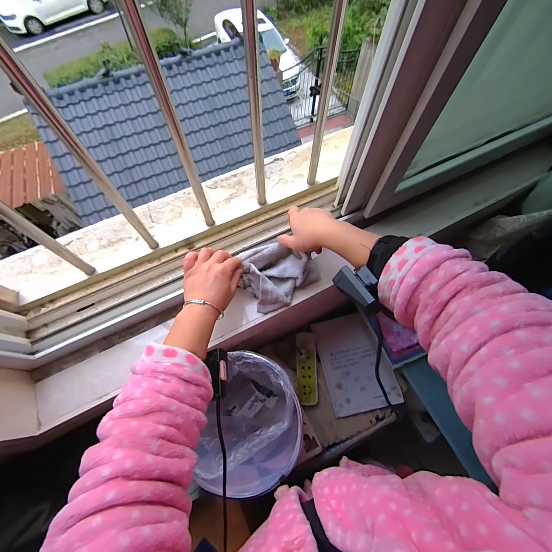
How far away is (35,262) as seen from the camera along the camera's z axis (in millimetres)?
572

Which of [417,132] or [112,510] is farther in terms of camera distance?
[417,132]

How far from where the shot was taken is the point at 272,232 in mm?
567

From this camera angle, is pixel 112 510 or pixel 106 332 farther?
pixel 106 332

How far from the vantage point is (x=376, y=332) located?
0.714 m

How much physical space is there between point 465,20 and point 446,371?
0.353 meters

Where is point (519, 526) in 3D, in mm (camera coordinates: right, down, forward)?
(134, 138, 147)

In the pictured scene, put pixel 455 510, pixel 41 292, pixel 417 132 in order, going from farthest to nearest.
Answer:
pixel 41 292
pixel 417 132
pixel 455 510

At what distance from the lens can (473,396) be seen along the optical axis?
207mm

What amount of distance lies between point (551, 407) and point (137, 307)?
0.558m

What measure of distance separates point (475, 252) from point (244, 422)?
2.318 ft

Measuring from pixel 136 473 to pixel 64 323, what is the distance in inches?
14.41

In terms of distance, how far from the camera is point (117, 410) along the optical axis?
281 millimetres

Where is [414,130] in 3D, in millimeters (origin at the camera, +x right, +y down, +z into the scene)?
(196, -207, 380)

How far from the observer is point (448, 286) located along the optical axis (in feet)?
0.889

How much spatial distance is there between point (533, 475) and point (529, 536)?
0.031 m

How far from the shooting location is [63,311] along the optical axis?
0.488 m

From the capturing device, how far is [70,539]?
20.5cm

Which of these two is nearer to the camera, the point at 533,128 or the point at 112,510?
the point at 112,510

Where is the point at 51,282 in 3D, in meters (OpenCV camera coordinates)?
(-0.464, 0.013, 0.552)

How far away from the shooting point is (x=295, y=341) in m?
0.777

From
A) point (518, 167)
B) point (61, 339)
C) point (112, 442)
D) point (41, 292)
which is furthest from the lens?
point (518, 167)

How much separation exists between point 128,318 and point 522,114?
946 mm
